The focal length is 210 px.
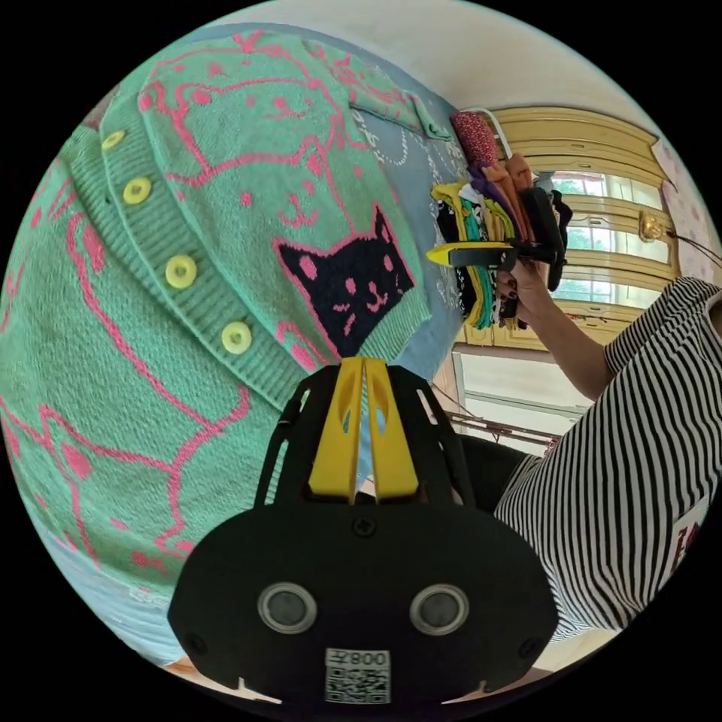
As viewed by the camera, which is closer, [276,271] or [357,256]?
[276,271]

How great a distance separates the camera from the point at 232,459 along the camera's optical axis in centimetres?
16.9

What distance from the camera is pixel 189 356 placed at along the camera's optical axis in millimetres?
134

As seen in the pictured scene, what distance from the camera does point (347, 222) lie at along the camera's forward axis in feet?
0.777

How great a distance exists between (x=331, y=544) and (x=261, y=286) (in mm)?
196

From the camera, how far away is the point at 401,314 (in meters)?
0.339

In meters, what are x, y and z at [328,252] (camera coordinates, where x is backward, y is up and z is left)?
(-0.226, 0.135, 0.042)

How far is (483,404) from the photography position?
7.969ft

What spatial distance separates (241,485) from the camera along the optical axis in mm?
176

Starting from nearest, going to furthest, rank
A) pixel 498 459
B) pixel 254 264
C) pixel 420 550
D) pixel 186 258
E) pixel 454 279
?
pixel 420 550 → pixel 186 258 → pixel 254 264 → pixel 498 459 → pixel 454 279

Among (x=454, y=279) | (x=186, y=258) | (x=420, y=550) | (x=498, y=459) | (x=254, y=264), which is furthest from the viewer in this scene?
(x=454, y=279)

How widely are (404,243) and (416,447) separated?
0.347 m

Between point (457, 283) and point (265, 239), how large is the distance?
21.13 inches

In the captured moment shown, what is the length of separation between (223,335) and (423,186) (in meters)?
0.528

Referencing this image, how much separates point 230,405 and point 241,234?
6.11 inches

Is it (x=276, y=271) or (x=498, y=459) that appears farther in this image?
(x=498, y=459)

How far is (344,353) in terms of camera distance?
26.2 centimetres

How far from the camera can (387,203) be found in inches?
10.94

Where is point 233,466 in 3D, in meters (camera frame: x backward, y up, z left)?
(-0.170, -0.097, 0.127)

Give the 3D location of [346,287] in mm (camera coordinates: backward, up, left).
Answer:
(-253, 99, 22)

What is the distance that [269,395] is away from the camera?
191 millimetres

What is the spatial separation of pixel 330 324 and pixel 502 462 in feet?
1.397

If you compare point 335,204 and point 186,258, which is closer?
point 186,258
